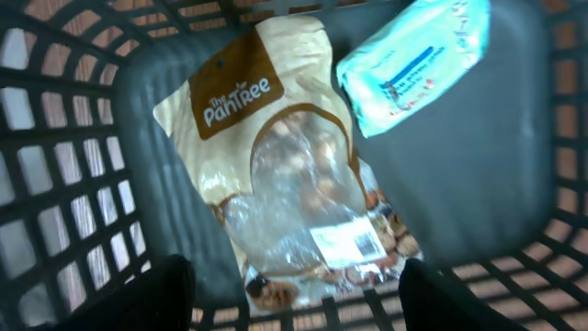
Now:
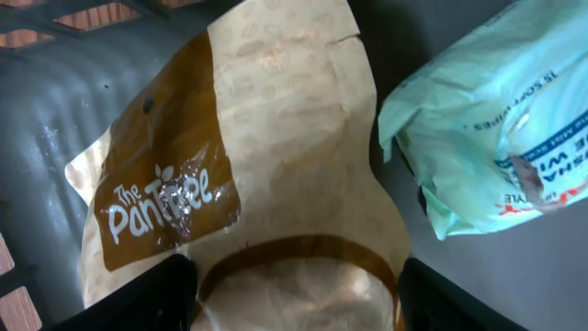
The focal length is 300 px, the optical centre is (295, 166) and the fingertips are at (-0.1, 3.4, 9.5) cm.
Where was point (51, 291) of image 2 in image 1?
[139, 189]
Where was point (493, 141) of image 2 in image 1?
[378, 74]
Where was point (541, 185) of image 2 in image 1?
[398, 96]
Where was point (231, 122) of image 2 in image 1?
[277, 60]
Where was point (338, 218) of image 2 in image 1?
[320, 100]
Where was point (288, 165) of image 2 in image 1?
[301, 75]
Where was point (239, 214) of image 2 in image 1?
[283, 93]
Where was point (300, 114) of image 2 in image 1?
[304, 56]
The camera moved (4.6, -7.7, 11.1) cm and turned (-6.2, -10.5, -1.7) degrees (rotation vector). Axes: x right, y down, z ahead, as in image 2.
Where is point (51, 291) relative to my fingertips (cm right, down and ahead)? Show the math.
Same point in image 1: (139, 189)
Lens distortion: small
With the camera's turn undone = (139, 189) rotated by (6.2, 10.5, 1.7) degrees = (204, 152)
Disparity in x = 204 − 51 = 153 px
Pixels from centre = 204 − 295 = -91 px
Depth = (focal length × move right − pixels from centre × move ahead) / disparity = (300 × 4.6 − (-91) × 11.1) / 153 = (1380 − (-1010.1)) / 153 = 2390.1 / 153 = 15.6 cm
Right of the camera ≈ -12.9 cm
Down from the camera ≈ 6.6 cm
From the fingertips = (right, down, depth) − fingertips = (-12.9, 6.6, 15.6) − (-0.1, 3.4, 9.5) = (-12.8, 3.2, 6.1) cm
Would closing now pinch that exact spot? no
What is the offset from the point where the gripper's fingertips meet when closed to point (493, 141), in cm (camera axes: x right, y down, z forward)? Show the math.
Same point in image 1: (378, 74)
Lens distortion: small
With the camera's turn undone = (378, 74) rotated by (6.2, 10.5, 1.7) degrees = (450, 32)
Disparity in y = 32 − 141 = -109 px
Pixels from centre = 32 − 166 = -134 px
Depth = (focal length × move down − pixels from centre × move ahead) / disparity = (300 × (-7.7) − (-134) × 11.1) / (-109) = (-2310 − (-1487.4)) / (-109) = -822.6 / (-109) = 7.5 cm
Right of the camera = (x − centre x) × depth / focal length = (493 − 295) × 7.5 / 300 = 5.0 cm
Down from the camera = (y − centre y) × depth / focal length = (141 − 166) × 7.5 / 300 = -0.6 cm
From the fingertips = (right, down, depth) − fingertips = (5.0, -0.6, 7.5) − (-0.1, 3.4, 9.5) = (5.1, -4.0, -2.0) cm
Would closing now pinch that exact spot? no
